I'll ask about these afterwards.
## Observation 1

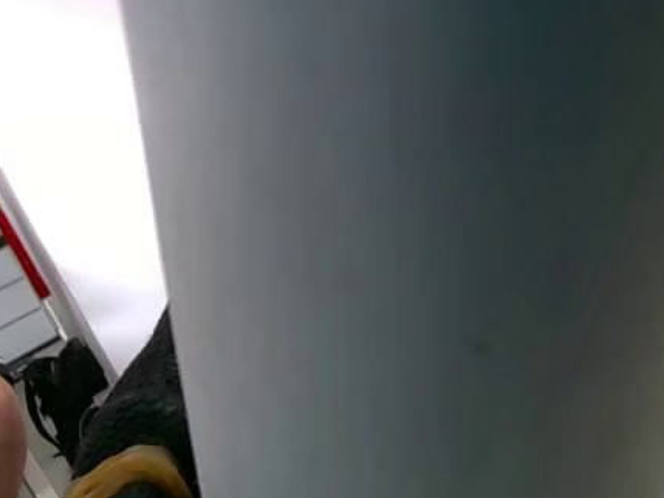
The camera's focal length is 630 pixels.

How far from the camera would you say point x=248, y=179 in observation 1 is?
Point x=248, y=179 in observation 1 sits about 2.0 inches away.
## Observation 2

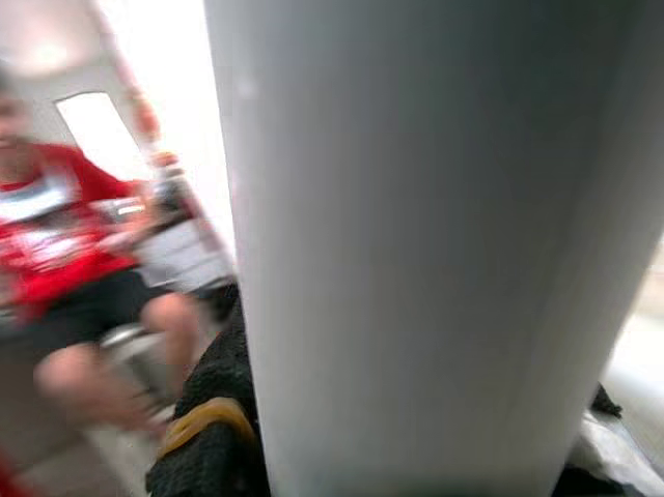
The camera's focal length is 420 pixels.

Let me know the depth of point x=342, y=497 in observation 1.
Looks like 2.5 inches.
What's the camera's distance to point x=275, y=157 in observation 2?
I'd say 1.8 inches.
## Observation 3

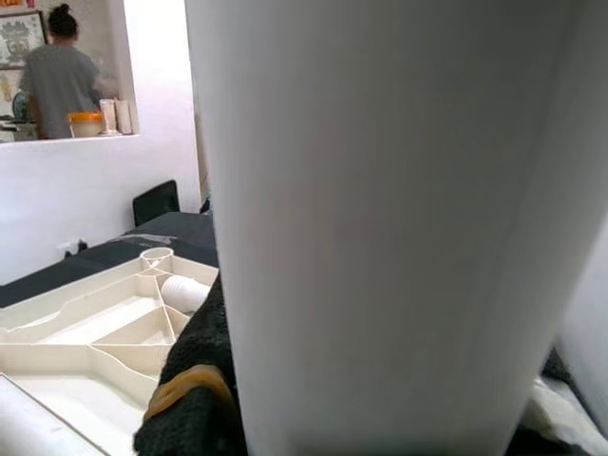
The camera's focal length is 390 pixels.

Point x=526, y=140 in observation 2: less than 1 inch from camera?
Nope
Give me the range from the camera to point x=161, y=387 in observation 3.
The depth is 2.6 inches.
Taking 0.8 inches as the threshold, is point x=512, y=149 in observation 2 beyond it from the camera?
Yep
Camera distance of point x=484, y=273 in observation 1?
1.9 inches or so.
